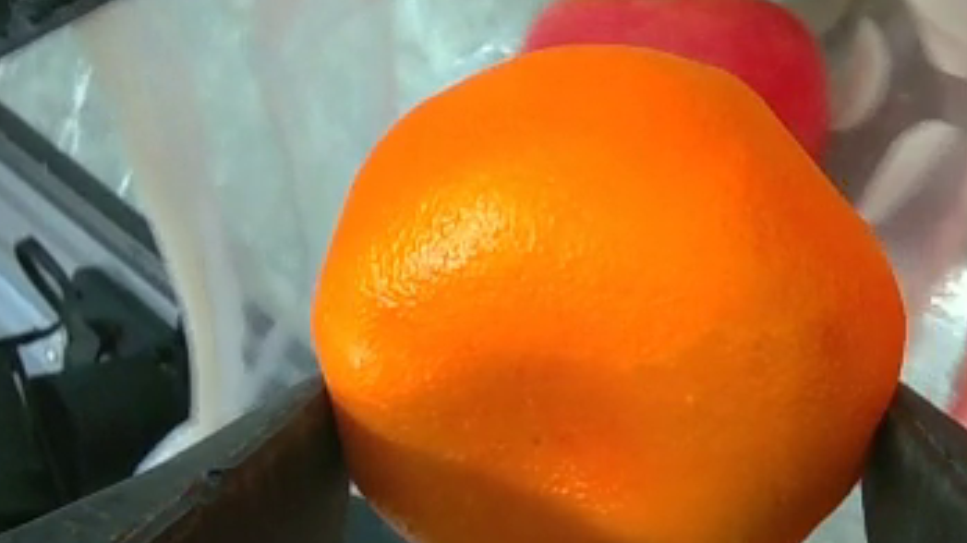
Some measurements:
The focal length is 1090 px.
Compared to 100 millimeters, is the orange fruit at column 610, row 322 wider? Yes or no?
no
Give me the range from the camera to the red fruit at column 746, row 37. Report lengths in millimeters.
242 millimeters
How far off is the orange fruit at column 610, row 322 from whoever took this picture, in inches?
4.5 inches
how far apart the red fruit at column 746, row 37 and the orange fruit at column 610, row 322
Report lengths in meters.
0.142 meters
